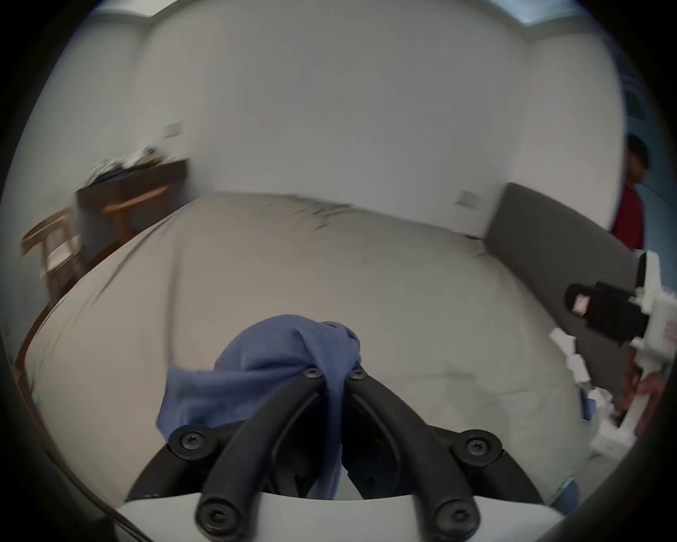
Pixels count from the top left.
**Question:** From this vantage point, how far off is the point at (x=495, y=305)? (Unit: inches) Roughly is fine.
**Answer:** 23 in

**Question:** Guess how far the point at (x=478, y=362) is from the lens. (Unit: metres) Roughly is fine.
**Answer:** 0.38 m

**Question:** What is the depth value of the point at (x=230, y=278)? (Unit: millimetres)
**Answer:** 501 mm

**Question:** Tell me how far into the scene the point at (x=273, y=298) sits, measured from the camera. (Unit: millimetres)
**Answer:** 470 mm

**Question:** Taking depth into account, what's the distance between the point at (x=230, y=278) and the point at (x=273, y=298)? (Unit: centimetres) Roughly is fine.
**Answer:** 15 cm

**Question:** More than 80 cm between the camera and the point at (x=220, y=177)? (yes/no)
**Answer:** yes

